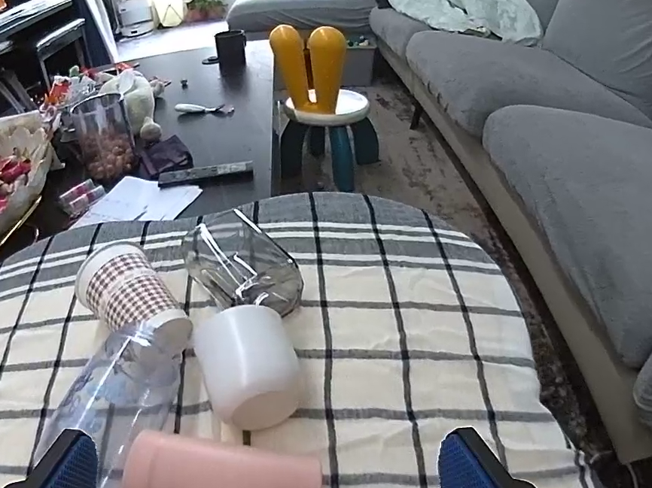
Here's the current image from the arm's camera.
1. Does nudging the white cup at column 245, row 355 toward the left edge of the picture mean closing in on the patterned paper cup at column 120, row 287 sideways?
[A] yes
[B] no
A
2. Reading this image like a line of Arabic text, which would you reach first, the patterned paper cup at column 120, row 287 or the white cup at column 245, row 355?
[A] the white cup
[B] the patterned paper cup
A
